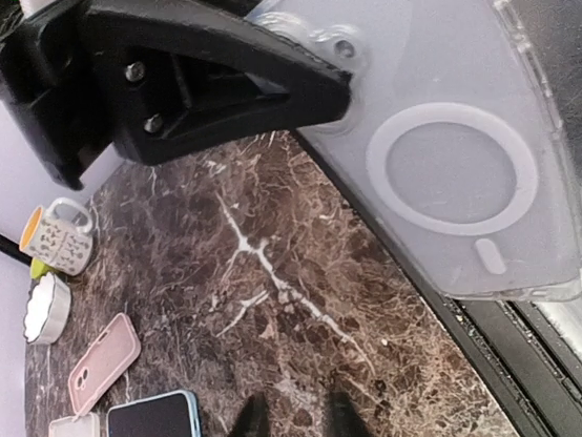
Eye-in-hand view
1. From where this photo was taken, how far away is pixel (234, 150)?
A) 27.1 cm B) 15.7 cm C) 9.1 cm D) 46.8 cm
D) 46.8 cm
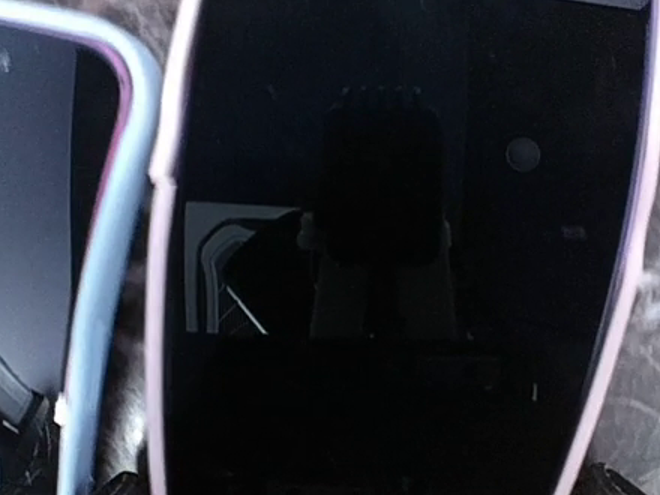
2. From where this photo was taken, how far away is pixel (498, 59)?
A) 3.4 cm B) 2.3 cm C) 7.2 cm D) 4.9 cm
C) 7.2 cm
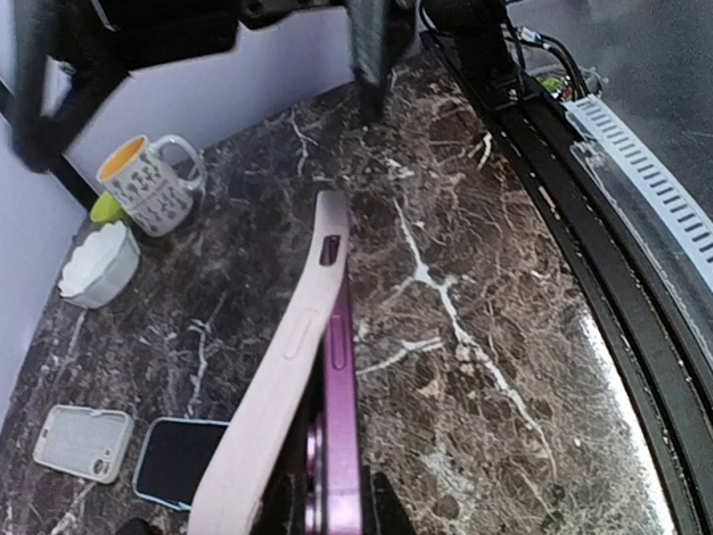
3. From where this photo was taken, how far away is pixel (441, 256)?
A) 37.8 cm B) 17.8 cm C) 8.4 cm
A) 37.8 cm
